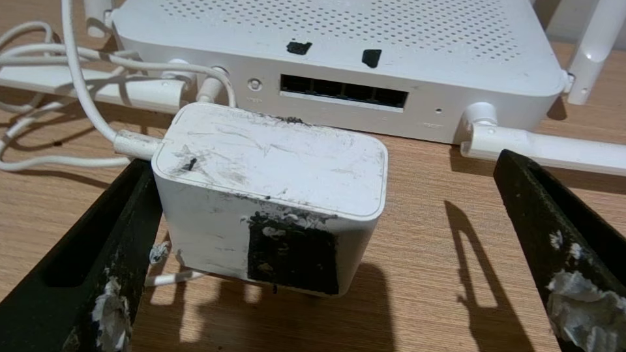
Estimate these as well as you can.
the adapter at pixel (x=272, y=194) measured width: 5.0 centimeters
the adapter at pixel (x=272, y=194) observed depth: 8.8 centimeters
